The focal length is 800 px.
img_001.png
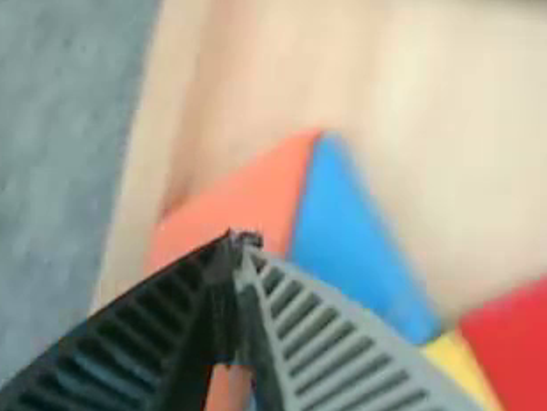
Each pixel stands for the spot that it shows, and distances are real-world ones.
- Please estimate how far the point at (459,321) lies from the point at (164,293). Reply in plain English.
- distance from the point at (459,321) to the point at (164,293) is roughly 1.7 inches
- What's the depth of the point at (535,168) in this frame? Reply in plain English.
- From where the picture was taken, the point at (535,168) is about 4.6 inches away.
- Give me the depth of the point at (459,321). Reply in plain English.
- The point at (459,321) appears at a camera distance of 4.6 inches.
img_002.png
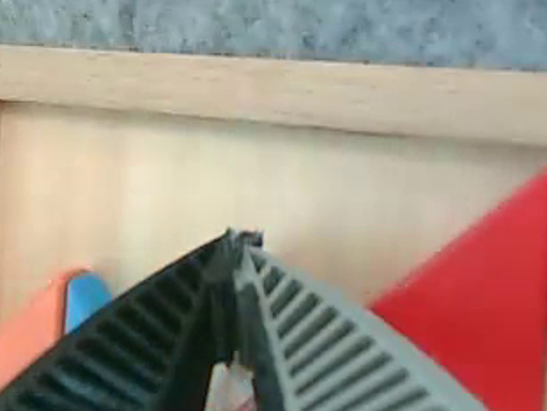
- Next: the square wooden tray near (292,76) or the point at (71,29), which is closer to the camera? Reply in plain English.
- Between the square wooden tray near (292,76) and the point at (71,29), the one closer to the camera is the square wooden tray near (292,76).
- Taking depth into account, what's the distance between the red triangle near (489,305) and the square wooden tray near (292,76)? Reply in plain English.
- The distance of the red triangle near (489,305) from the square wooden tray near (292,76) is about 1.7 inches.
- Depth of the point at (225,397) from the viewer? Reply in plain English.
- The estimated depth of the point at (225,397) from the camera is 4.9 inches.
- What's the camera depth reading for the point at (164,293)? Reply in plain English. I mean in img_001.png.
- The range from the camera to the point at (164,293) is 4.4 inches.
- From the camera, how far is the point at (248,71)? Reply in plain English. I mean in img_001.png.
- The point at (248,71) appears at a camera distance of 5.4 inches.
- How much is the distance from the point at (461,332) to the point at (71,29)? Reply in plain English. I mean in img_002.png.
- The point at (461,332) and the point at (71,29) sit about 3.4 inches from each other.
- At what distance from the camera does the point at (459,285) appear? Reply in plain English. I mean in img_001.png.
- The camera is separated from the point at (459,285) by 4.8 inches.
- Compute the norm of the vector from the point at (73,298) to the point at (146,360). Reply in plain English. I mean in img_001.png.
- The distance separating the point at (73,298) and the point at (146,360) is roughly 2.5 inches.
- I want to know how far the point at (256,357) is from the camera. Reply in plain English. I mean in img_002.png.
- The scene depth at the point at (256,357) is 4.2 inches.
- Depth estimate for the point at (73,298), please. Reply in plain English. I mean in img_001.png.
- Along the camera's viewing axis, the point at (73,298) is 6.3 inches out.
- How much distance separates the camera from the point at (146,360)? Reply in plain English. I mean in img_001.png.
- The scene depth at the point at (146,360) is 4.0 inches.
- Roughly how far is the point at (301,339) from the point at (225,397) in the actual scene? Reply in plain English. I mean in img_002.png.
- A string stretched from the point at (301,339) to the point at (225,397) would measure 1.2 inches.
